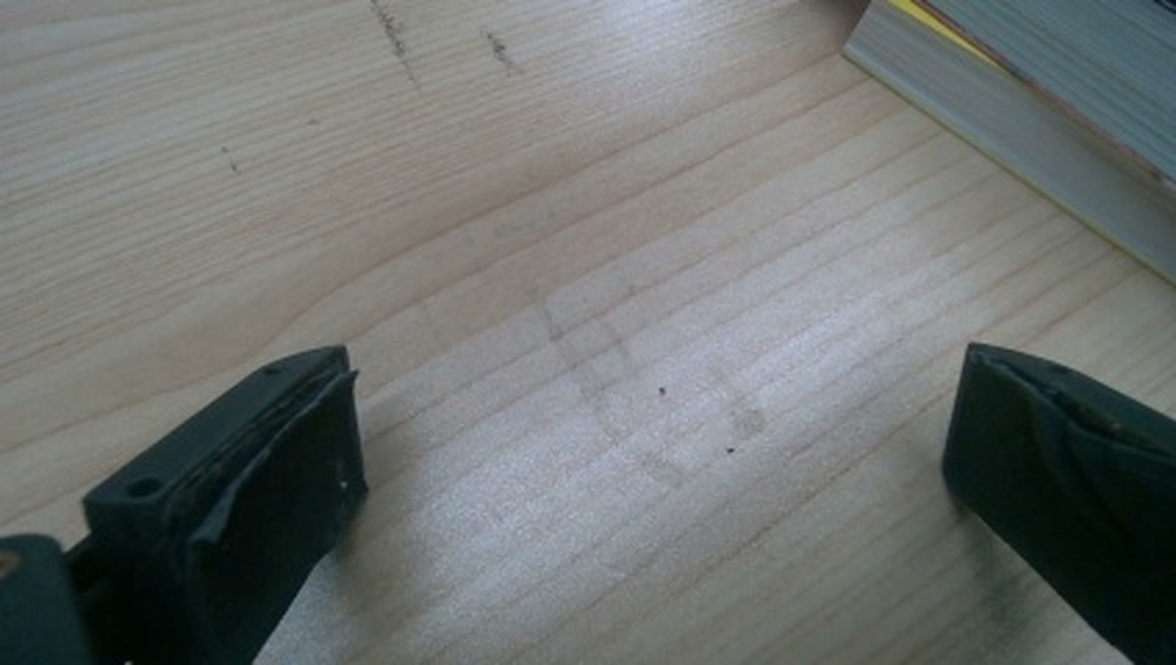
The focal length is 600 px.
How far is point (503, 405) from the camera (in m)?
0.102
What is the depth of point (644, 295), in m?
0.111
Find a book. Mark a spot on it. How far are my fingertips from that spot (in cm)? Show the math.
Where the fingertips would meet: pixel (640, 372), depth ≈ 11.4 cm
Book: pixel (958, 81), depth ≈ 12.1 cm
Ahead = object depth − fingertip depth = 12.1 − 11.4 = 0.7 cm
Right of the fingertips ≈ 6.5 cm
Down from the fingertips ≈ -5.8 cm
Distance = √(ahead² + right² + down²) = √(0.7² + 6.5² + (-5.8)²) = 8.7 cm
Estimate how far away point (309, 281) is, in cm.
11.3
